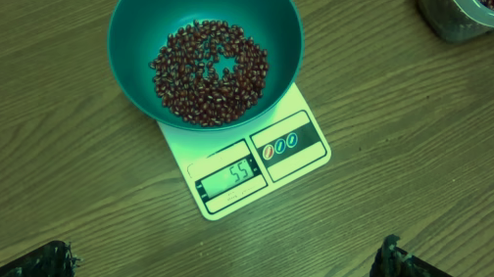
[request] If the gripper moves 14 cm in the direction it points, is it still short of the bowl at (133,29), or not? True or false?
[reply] true
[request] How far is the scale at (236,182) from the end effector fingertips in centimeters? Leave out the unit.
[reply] 23.6
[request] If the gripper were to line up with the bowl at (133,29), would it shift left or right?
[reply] left
